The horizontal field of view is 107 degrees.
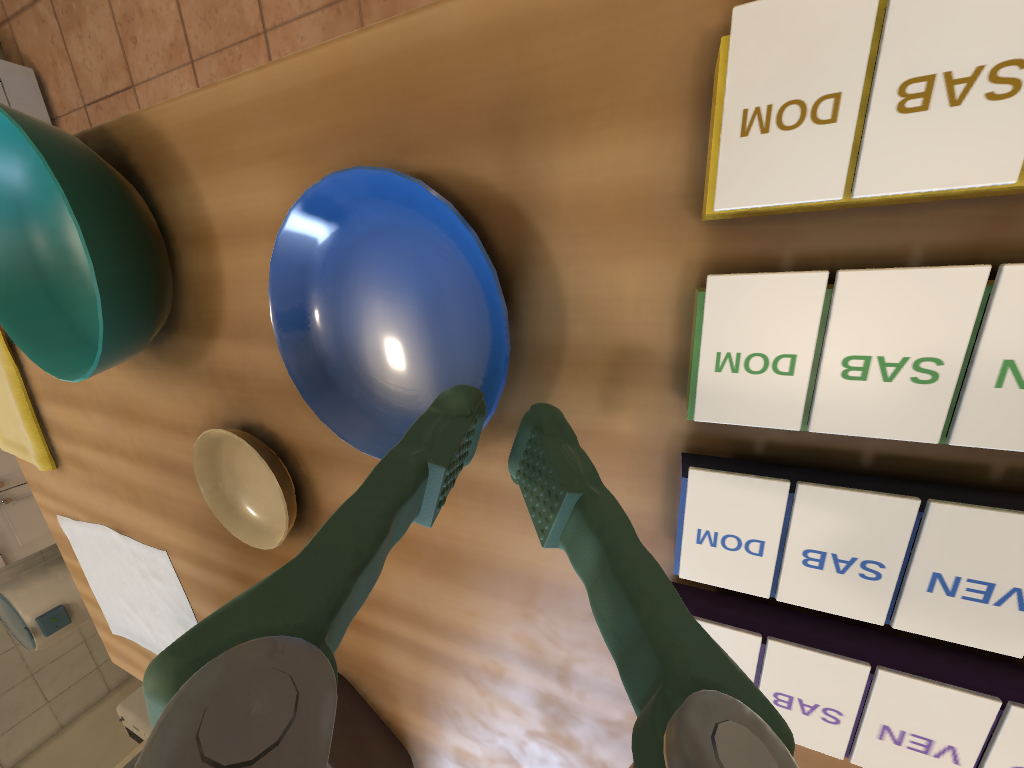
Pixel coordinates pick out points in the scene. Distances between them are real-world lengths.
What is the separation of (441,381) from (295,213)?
10.5 centimetres

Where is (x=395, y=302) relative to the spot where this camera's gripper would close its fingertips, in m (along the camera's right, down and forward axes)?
(-0.056, -0.059, 0.064)

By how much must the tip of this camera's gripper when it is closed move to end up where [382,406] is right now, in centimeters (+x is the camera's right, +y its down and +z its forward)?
(-6.9, -0.3, 8.5)

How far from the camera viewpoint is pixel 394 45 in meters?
0.164

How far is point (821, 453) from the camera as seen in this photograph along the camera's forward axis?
147mm

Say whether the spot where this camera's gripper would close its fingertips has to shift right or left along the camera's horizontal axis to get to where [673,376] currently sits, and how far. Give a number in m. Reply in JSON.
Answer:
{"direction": "right", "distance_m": 0.073}

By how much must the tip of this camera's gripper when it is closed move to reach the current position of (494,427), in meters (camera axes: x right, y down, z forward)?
(-0.004, 0.007, 0.066)

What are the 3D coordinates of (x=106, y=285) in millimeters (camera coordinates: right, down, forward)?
(-234, -57, 220)

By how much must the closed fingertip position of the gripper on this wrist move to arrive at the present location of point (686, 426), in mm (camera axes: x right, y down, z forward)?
(80, 2, 29)

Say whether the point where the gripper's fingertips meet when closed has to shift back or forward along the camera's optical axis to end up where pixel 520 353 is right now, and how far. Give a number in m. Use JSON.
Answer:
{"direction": "forward", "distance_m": 0.048}

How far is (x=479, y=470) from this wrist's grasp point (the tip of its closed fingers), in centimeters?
8.6

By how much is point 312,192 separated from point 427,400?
11.1cm

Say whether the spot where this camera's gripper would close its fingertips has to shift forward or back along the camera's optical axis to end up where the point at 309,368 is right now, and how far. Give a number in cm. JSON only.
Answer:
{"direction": "forward", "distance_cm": 8.3}

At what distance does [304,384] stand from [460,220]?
0.437 ft

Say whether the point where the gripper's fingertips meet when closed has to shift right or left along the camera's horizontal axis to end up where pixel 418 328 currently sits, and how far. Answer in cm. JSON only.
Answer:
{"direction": "left", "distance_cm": 4.3}

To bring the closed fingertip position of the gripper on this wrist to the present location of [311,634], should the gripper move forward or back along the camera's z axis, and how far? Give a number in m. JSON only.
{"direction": "back", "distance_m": 0.080}

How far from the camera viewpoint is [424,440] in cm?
10.1

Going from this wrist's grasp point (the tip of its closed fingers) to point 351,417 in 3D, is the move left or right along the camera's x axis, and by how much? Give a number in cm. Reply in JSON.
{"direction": "left", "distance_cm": 8.7}

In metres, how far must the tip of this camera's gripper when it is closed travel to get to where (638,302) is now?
0.079

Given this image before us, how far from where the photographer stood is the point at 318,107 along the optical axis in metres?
0.187
